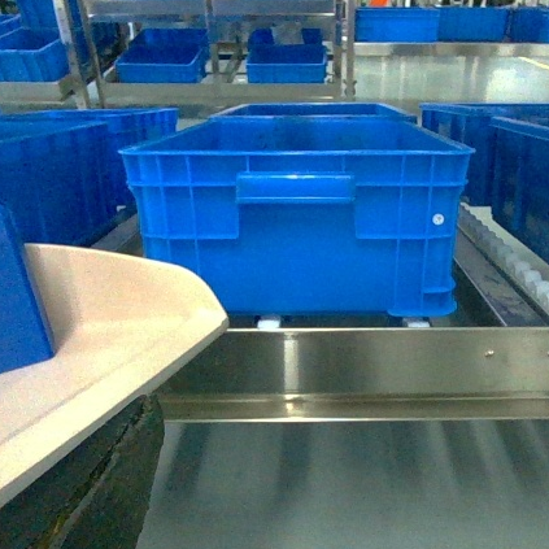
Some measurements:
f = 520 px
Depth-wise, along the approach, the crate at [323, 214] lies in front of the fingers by 14.1 in.
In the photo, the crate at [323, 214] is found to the left of the gripper.
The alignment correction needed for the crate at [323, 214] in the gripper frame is 0.5 in to the left and 3.9 in down.
